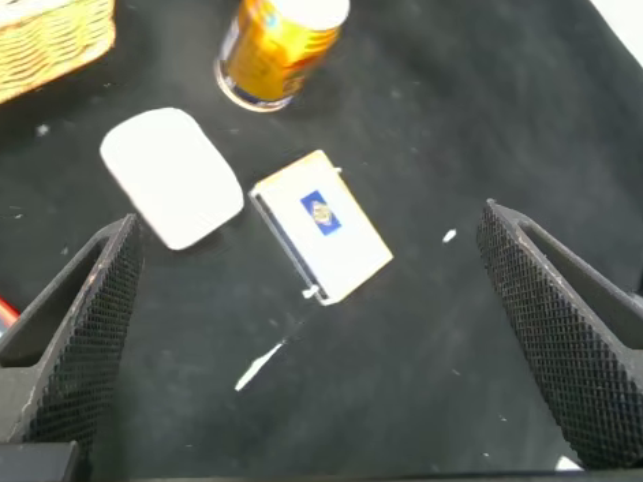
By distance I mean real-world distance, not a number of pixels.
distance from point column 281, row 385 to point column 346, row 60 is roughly eleven inches
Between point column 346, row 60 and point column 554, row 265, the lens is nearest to point column 554, row 265.
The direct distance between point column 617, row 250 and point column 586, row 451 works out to nineteen inches.
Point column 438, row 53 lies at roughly eighteen inches from the camera.
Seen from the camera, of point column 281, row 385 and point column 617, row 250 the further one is point column 617, row 250.
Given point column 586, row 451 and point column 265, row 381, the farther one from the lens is point column 265, row 381.
